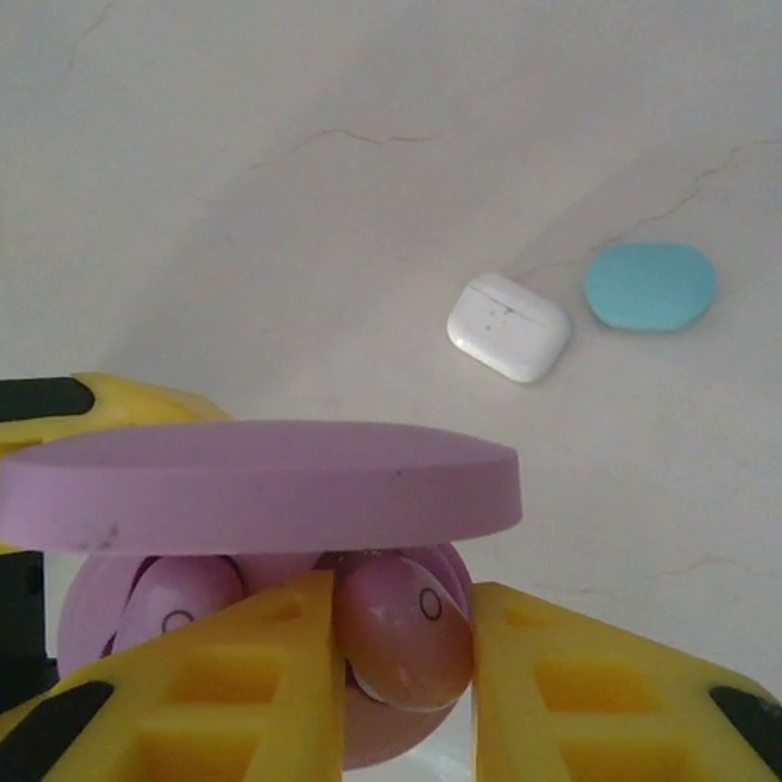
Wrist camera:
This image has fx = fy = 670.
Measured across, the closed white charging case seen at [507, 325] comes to 0.059 metres.
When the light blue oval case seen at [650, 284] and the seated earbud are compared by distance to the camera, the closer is the seated earbud.
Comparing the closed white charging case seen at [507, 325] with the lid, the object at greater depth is the closed white charging case.
